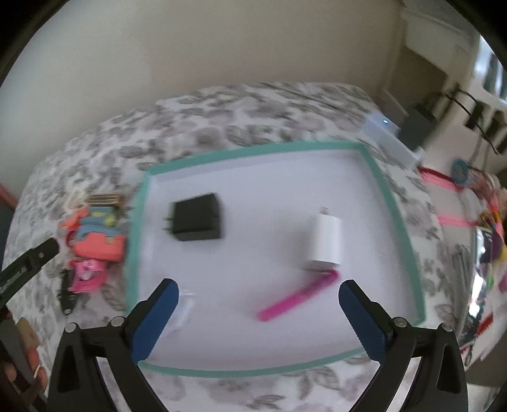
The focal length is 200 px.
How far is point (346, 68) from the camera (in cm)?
33.3
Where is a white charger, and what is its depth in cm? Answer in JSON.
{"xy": [326, 241], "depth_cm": 15.1}
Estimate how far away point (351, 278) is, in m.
0.177
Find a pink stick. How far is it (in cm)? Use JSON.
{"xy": [298, 298], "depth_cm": 15.9}
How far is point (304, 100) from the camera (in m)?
0.310
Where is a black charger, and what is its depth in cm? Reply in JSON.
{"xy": [198, 217], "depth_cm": 18.3}
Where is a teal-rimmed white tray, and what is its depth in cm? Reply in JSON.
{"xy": [253, 149], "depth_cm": 22.2}
